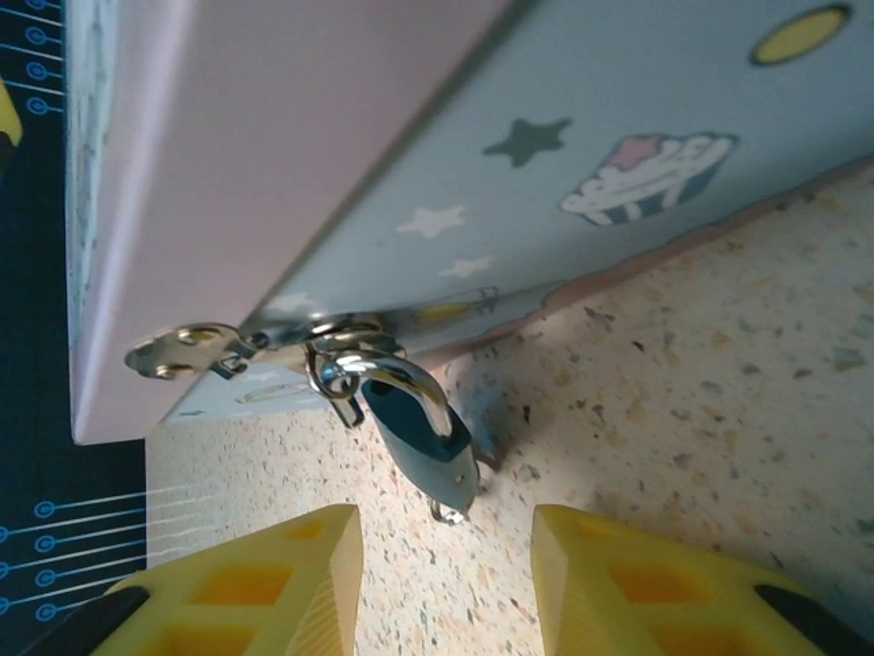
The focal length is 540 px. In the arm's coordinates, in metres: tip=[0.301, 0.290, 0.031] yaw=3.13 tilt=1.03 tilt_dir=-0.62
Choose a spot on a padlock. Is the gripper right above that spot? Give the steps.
Padlock: at (424, 444)
Going straight down, the gripper lands at: (538, 510)
Offset right in the image ≈ -0.004 m
Offset up in the image ≈ 0.015 m
Image right, in the arm's axes = (cos(yaw), sin(yaw)) = (cos(3.13), sin(3.13)) = (-1.000, 0.012)
Image up, in the arm's axes = (-sin(yaw), cos(yaw)) = (-0.012, -1.000)
Move = offset right × image right + offset up × image up = -0.004 × (-1.000, 0.012) + 0.015 × (-0.012, -1.000) = (0.004, -0.015) m
Target = tip + move = (0.301, 0.290) + (0.004, -0.015) = (0.305, 0.275) m
Length of the move = √(0.004² + (-0.015)²) = 0.016 m
Lined up (within 0.02 m)? 0.016 < 0.02, so yes
